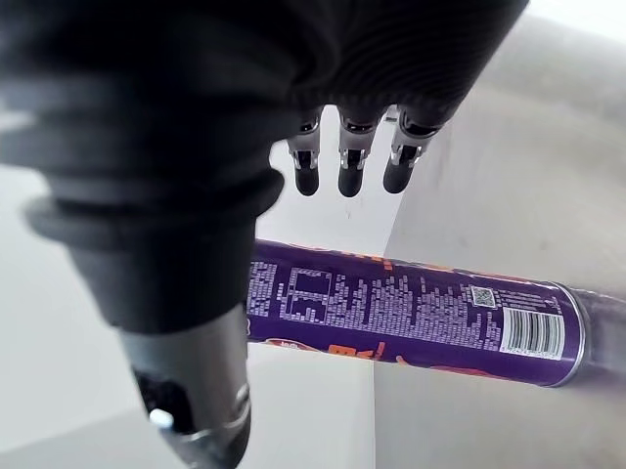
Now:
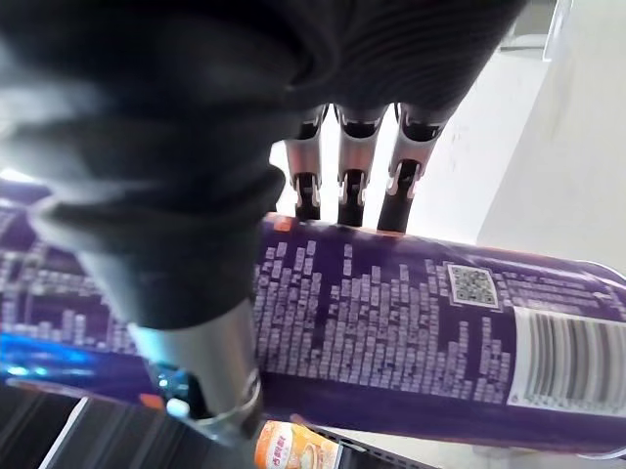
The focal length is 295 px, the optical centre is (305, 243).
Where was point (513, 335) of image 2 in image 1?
moved
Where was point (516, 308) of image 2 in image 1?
moved
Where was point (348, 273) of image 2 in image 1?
moved
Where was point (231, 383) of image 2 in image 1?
on the gripper
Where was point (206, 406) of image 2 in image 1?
on the gripper
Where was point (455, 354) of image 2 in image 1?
moved
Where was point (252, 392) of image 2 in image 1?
on the gripper
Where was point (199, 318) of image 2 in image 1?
on the gripper
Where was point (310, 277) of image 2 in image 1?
moved
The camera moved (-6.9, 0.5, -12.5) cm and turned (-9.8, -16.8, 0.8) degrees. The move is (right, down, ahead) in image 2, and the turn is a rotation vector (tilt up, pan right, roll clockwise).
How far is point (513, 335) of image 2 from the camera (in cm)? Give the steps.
Match in image 1: it moved, so can't triangulate
Depth ≈ 9.4 cm
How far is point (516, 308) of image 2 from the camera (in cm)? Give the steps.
Match in image 1: it moved, so can't triangulate
Depth ≈ 9.9 cm
